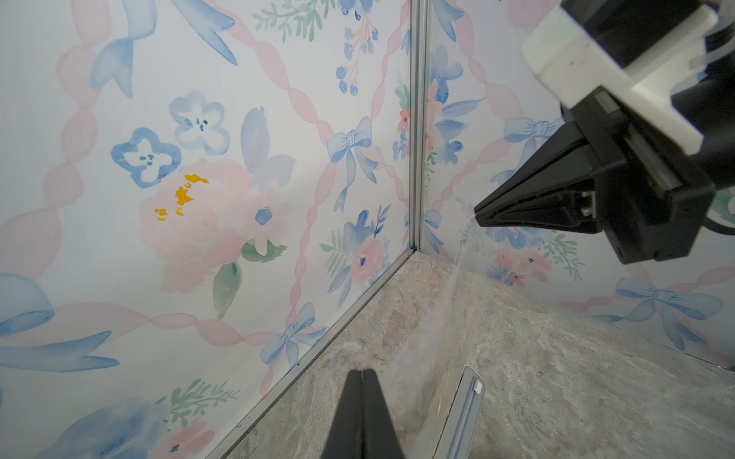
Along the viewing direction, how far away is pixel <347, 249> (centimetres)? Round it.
65 cm
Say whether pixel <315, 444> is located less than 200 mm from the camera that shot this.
nope
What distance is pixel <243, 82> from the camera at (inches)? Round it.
14 in
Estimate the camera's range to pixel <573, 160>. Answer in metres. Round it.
0.16 m
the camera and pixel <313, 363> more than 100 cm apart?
nope
